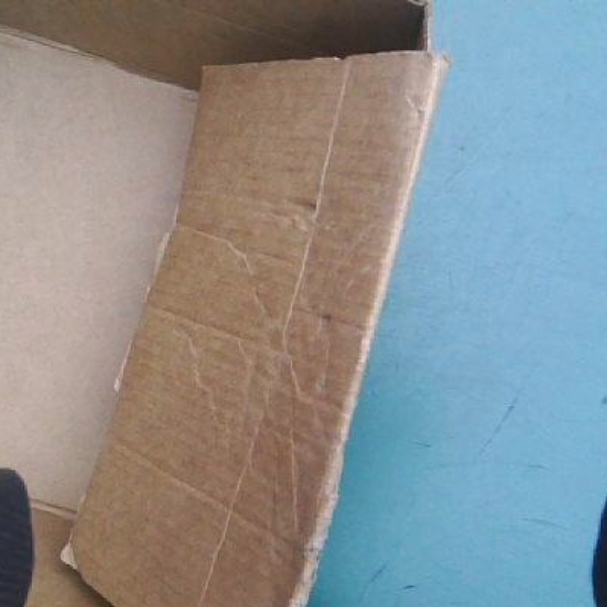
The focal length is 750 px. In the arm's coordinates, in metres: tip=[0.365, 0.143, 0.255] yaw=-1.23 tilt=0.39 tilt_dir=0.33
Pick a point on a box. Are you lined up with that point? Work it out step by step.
Box: at (32, 174)
Where the gripper would land: (306, 423)
Error right in the picture ~ -0.106 m
Error up in the picture ~ 0.094 m
Picture right, in the arm's axes = (cos(yaw), sin(yaw)) = (cos(-1.23), sin(-1.23)) = (0.334, -0.942)
Picture up, in the arm's axes = (-sin(yaw), cos(yaw)) = (0.942, 0.334)
Move = error right * picture right + error up * picture up = -0.106 * (0.334, -0.942) + 0.094 * (0.942, 0.334) = (0.053, 0.131) m
New position = tip + move = (0.365, 0.143) + (0.053, 0.131) = (0.418, 0.274) m
Distance to move = sqrt(0.053**2 + 0.131**2) = 0.141 m
Lined up (within 0.02 m)? 0.141 >= 0.02, so no
